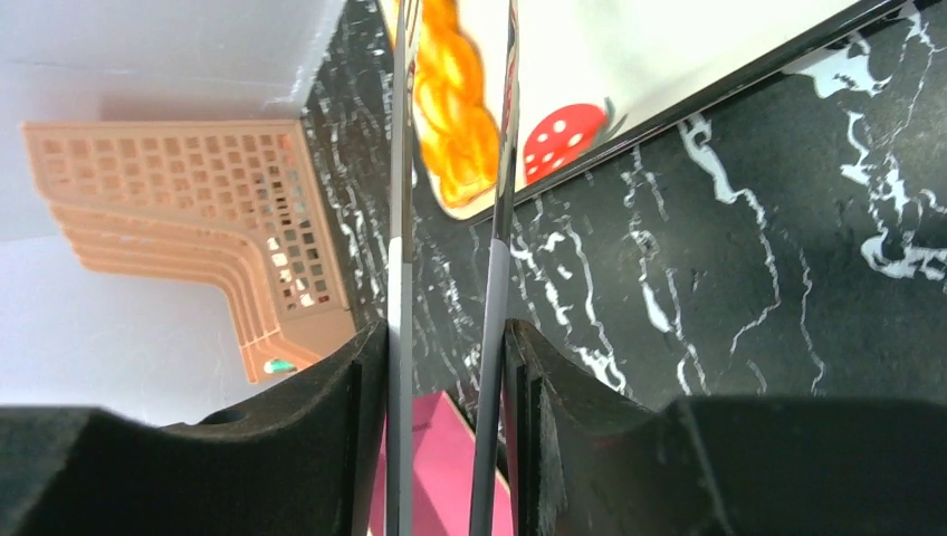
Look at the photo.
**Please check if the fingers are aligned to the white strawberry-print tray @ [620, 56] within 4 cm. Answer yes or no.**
No

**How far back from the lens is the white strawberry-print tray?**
23.4 cm

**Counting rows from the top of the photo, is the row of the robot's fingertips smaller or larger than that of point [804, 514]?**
Smaller

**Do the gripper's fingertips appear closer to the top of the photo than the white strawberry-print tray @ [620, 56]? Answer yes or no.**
No

